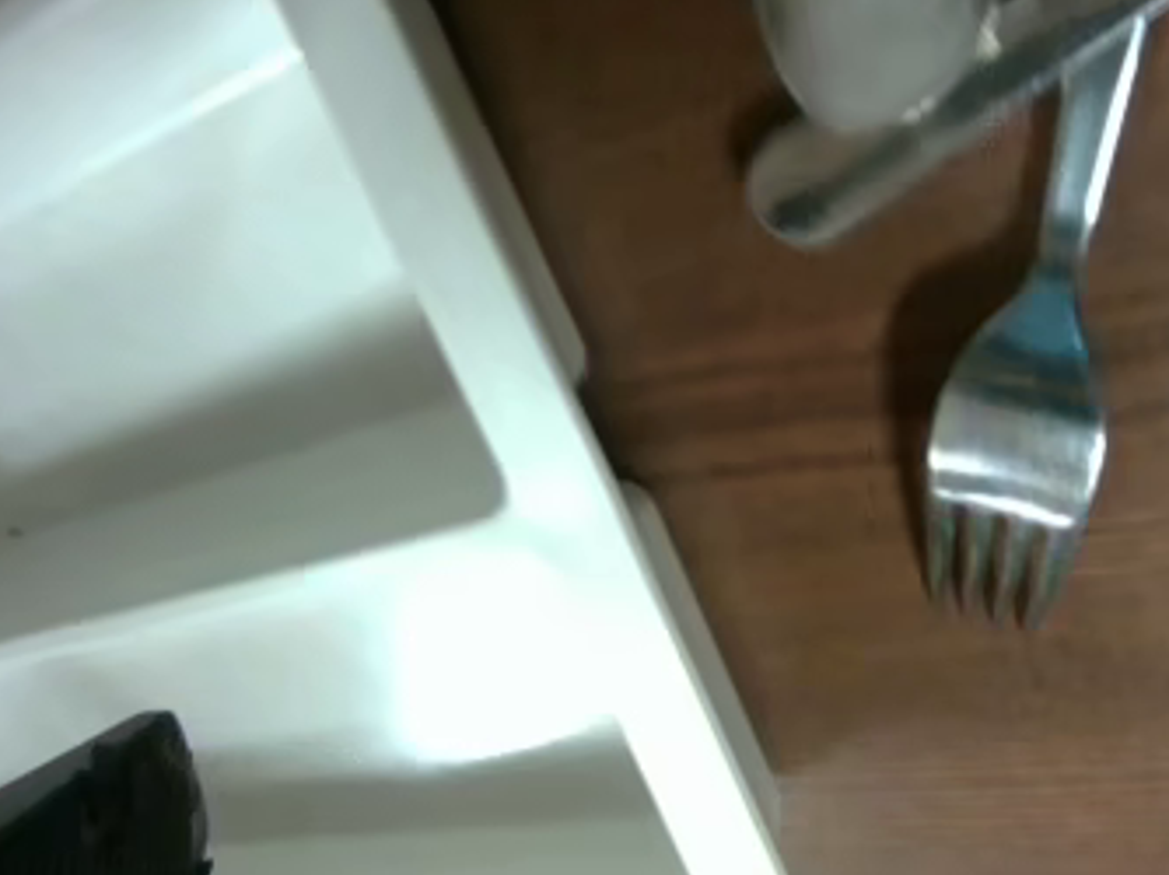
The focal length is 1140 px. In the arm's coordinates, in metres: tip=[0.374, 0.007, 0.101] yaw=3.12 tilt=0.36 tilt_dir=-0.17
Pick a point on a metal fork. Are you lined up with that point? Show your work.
Metal fork: pixel (1013, 456)
Going straight down, the gripper lands at: (966, 356)
Offset right in the image ≈ 0.009 m
Offset up in the image ≈ -0.016 m
Image right, in the arm's axes = (cos(yaw), sin(yaw)) = (cos(3.12), sin(3.12)) = (-1.000, 0.022)
Image up, in the arm's axes = (-sin(yaw), cos(yaw)) = (-0.022, -1.000)
Move = offset right * image right + offset up * image up = 0.009 * (-1.000, 0.022) + (-0.016) * (-0.022, -1.000) = (-0.009, 0.016) m
Goal = tip + move = (0.374, 0.007) + (-0.009, 0.016) = (0.365, 0.023) m
Length of the move = sqrt((-0.009)^2 + 0.016^2) = 0.018 m
Lined up (within 0.02 m)? 0.018 < 0.02, so yes
